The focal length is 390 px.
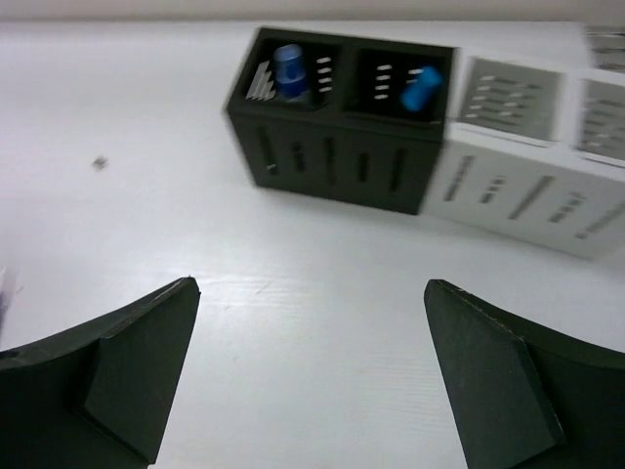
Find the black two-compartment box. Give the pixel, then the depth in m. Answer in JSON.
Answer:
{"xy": [337, 166], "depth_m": 0.365}

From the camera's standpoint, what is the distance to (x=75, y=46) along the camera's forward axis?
1.874ft

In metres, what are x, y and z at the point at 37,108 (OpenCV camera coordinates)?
(-0.374, -0.171, 0.524)

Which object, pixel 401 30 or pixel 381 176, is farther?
pixel 401 30

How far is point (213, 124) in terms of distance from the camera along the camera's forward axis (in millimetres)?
489

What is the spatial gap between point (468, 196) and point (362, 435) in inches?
9.26

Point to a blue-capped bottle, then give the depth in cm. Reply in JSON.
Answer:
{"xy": [288, 70], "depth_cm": 32.3}

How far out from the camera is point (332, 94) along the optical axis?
0.33m

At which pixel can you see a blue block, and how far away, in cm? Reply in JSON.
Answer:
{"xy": [422, 88], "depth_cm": 34.1}

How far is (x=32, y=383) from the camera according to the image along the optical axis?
0.209ft

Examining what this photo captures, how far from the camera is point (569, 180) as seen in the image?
0.29m

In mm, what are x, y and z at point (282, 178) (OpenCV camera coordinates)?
(-28, -58, 410)

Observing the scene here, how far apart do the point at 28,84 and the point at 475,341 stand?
0.67 m

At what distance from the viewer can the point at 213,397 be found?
0.35 metres

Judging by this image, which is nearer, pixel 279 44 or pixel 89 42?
pixel 279 44

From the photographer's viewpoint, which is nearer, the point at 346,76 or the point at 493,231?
the point at 346,76

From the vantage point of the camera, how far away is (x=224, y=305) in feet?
1.28

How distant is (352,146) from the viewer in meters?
0.33

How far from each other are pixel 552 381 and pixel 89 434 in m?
0.09

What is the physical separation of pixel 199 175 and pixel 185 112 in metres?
0.10
